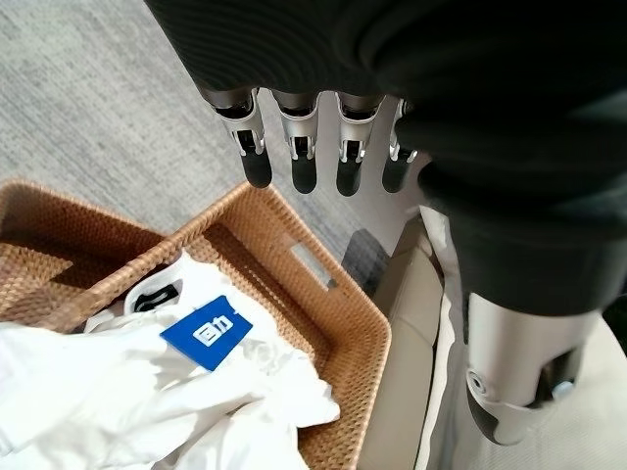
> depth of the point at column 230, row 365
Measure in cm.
The point at column 230, row 365 sits about 24.7 centimeters away.
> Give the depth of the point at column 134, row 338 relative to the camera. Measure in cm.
Around 20.7 centimeters.
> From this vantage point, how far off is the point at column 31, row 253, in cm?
It's 35.0 centimeters away.
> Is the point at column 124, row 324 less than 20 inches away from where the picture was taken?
yes
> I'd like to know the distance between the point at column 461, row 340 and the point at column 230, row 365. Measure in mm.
The distance is about 395 millimeters.
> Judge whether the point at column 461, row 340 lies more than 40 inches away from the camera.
no
